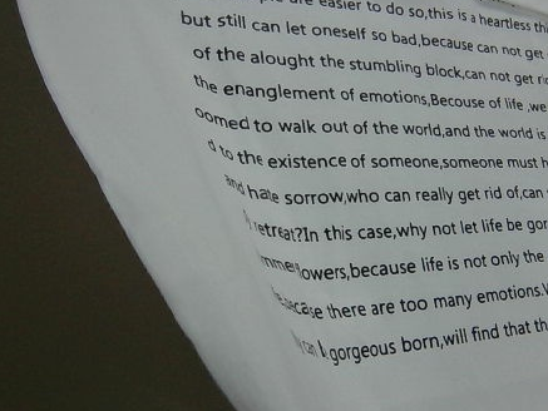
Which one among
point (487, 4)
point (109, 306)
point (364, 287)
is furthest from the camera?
point (487, 4)

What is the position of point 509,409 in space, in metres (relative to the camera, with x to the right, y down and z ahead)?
(0.144, 0.124, 0.355)

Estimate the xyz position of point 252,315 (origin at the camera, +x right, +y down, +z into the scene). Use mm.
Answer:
(-8, 43, 229)

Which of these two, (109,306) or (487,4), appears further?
(487,4)

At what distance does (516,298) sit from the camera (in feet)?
1.246

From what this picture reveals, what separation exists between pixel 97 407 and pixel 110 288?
5.6 centimetres

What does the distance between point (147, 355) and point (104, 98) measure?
127 mm

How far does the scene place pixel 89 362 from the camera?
28.0 centimetres

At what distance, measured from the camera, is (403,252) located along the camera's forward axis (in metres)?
0.357

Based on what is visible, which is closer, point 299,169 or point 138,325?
point 138,325

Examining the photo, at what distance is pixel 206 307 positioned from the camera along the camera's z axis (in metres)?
0.225

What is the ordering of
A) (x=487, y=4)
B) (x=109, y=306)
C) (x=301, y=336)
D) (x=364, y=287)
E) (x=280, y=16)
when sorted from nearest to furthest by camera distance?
(x=109, y=306) → (x=301, y=336) → (x=364, y=287) → (x=280, y=16) → (x=487, y=4)

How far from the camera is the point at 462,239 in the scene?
37.7 cm

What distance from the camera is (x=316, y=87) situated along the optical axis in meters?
0.366

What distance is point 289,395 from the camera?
21.7 cm

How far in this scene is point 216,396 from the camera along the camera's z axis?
0.973 feet

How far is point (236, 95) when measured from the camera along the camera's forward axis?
343 mm

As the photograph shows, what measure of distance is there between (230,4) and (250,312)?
21.1 centimetres

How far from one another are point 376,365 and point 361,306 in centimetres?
3.4

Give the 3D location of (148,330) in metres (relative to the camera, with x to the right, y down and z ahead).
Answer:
(-0.063, 0.062, 0.293)

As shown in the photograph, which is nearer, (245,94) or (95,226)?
(95,226)

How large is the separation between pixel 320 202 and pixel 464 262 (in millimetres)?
105

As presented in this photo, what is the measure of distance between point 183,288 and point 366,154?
0.178m
